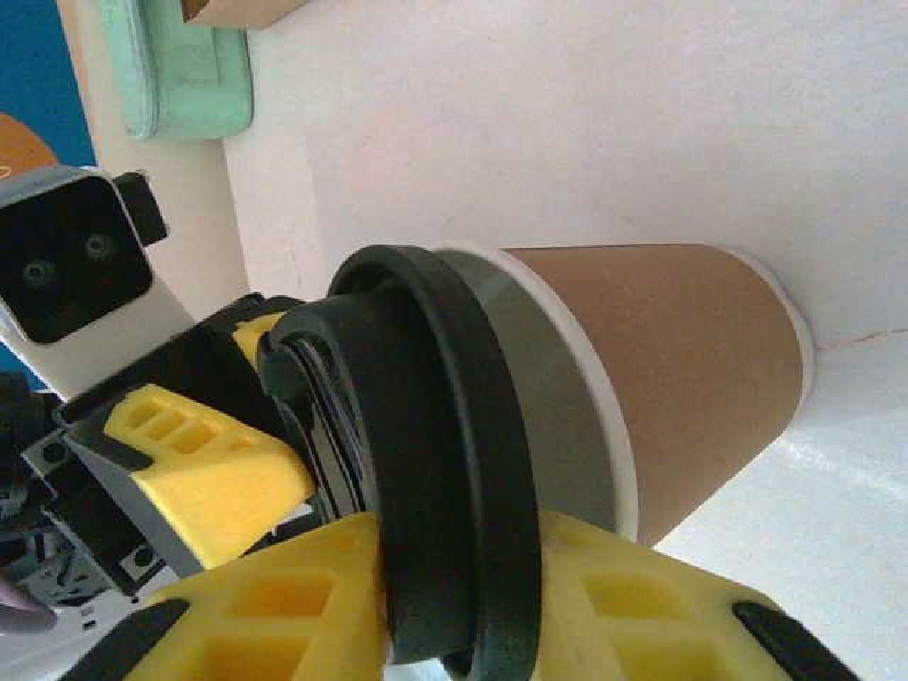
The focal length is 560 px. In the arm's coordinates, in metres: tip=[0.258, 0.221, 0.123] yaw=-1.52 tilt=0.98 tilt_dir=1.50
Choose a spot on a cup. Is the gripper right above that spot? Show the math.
Cup: pixel (660, 361)
Going straight down, the gripper lands at: (778, 390)
Error right in the picture ≈ 0.002 m
Error up in the picture ≈ 0.023 m
Picture right, in the arm's axes = (cos(yaw), sin(yaw)) = (cos(-1.52), sin(-1.52)) = (0.051, -0.999)
Picture up, in the arm's axes = (-sin(yaw), cos(yaw)) = (0.999, 0.051)
Move = error right * picture right + error up * picture up = 0.002 * (0.051, -0.999) + 0.023 * (0.999, 0.051) = (0.023, -0.001) m
Target = tip + move = (0.258, 0.221) + (0.023, -0.001) = (0.281, 0.220) m
Distance to move = sqrt(0.023^2 + (-0.001)^2) = 0.023 m
Lined up (within 0.02 m)? 0.023 >= 0.02, so no
